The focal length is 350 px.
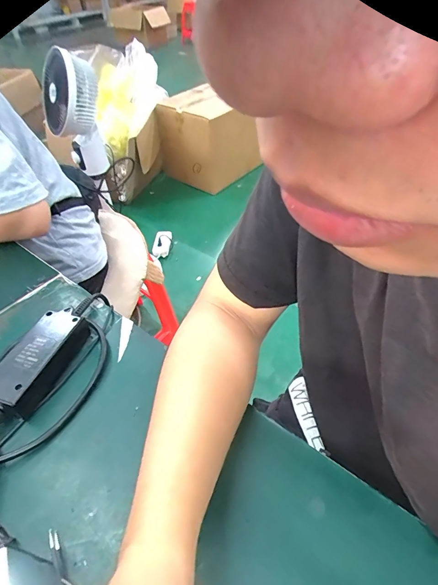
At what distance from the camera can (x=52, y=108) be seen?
1.086 m

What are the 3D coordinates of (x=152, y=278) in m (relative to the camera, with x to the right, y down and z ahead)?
(-0.172, -0.035, 0.925)

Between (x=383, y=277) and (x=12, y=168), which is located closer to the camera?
(x=383, y=277)

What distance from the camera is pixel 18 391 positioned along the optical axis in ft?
1.117

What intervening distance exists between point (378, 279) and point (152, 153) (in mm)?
2012

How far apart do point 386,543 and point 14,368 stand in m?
0.361

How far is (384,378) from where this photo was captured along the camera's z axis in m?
0.246

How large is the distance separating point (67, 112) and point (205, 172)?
107.5 cm

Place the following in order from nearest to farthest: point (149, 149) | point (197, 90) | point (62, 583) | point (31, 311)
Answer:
point (62, 583) → point (31, 311) → point (149, 149) → point (197, 90)

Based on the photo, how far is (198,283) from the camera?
172.7cm

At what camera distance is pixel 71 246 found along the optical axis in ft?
2.435

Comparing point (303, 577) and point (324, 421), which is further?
point (324, 421)

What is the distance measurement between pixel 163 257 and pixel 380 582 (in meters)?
1.526

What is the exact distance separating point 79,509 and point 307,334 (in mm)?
240

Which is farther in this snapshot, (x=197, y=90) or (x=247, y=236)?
(x=197, y=90)

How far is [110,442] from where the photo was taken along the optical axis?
0.334 metres

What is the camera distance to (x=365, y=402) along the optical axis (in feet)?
0.982

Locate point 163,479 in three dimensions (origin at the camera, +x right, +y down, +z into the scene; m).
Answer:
(-0.036, 0.123, 0.233)

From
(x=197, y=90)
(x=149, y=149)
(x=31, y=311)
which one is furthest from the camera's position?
(x=197, y=90)

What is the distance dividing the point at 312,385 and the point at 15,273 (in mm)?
450

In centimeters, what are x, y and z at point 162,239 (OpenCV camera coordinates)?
(-27.0, -25.7, 171.3)

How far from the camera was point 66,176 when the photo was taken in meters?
0.795

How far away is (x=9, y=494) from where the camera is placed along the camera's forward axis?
306 millimetres
